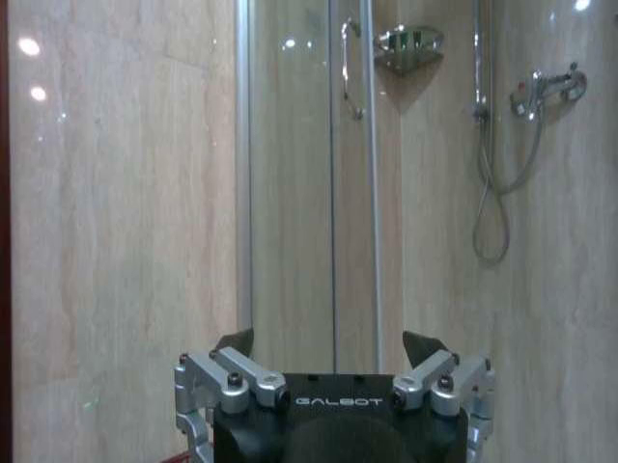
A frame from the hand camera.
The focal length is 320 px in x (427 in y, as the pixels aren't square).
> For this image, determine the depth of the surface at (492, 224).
116.3 centimeters
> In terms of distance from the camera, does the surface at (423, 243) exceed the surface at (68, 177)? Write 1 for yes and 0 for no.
1
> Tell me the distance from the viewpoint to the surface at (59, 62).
67.0 centimeters
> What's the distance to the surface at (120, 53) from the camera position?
73.6 centimeters
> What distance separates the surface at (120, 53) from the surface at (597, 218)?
136.9 centimeters
